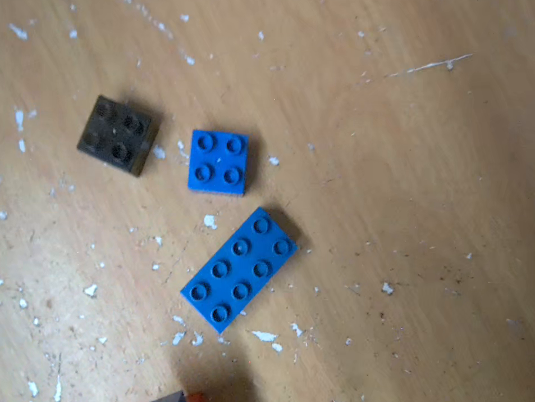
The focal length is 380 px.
(1) How far is the blue oblong lego brick located at [258, 249] from where the picture was taken (inches)?
Solution: ~8.3 inches
(2) Give the true size of the blue oblong lego brick located at [258, 249] along its longest axis. Report lengths in inches.
Solution: ~2.5 inches
(3) I'm about to grab the blue oblong lego brick located at [258, 249]. How wide is it (inches)?
Solution: ~1.2 inches
